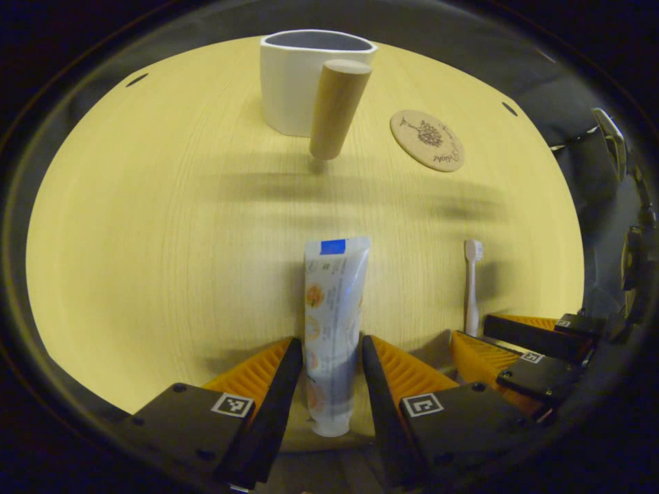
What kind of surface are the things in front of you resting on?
A pale wooden tabletop

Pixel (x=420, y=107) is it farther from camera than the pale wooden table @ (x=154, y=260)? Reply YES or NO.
YES

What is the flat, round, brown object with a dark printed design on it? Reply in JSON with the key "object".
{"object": "coaster"}

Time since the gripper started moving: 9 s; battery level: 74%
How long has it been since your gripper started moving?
9 seconds

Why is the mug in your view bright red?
The mug isn't red; it's white.

